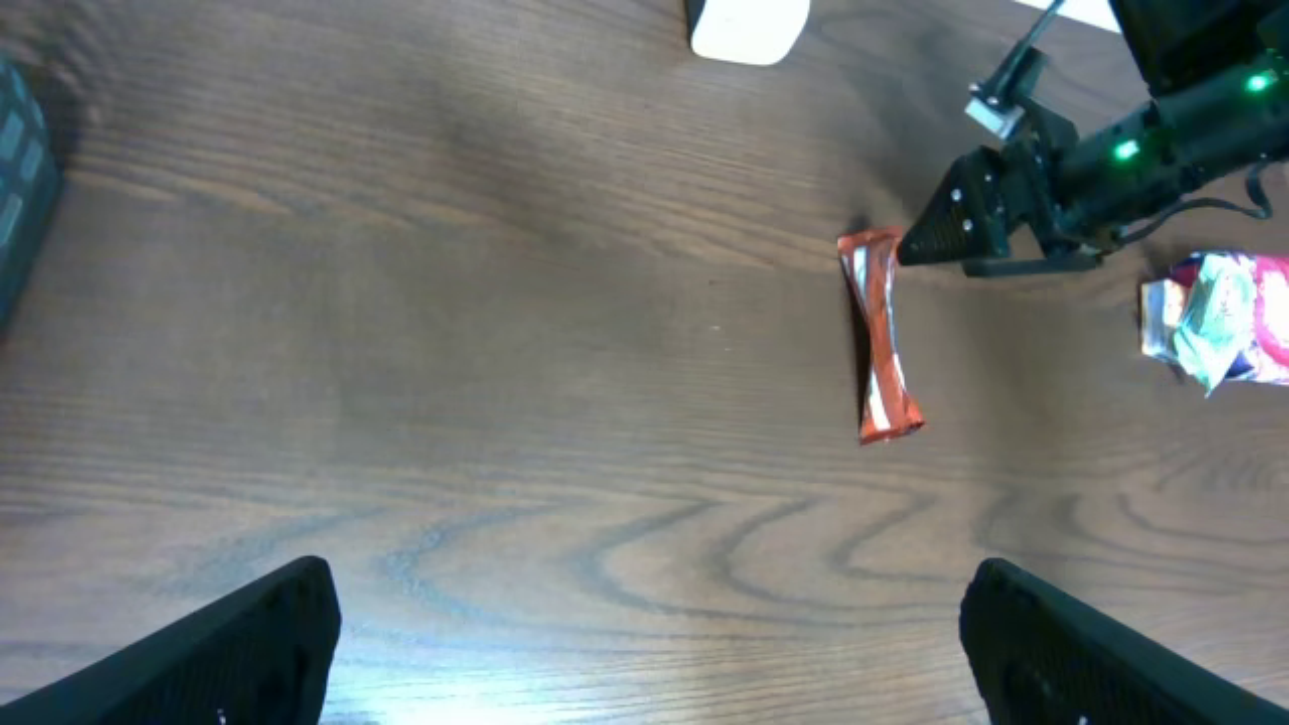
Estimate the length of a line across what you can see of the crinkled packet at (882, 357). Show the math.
Real size ≈ 17.6 cm
Endpoints: (868, 230), (892, 438)
Apparent size = sqrt((892 - 868)^2 + (438 - 230)^2) = 209 px
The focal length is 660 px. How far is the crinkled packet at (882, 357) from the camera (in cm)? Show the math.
Depth = focal length * real size / apparent size = 660 * 17.6 / 209 = 55.6 cm
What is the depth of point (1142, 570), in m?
0.580
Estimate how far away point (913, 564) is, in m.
0.505
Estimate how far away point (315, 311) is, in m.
0.407
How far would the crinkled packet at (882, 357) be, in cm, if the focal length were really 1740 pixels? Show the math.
Depth = focal length * real size / apparent size = 1740 * 17.6 / 209 = 146.5 cm
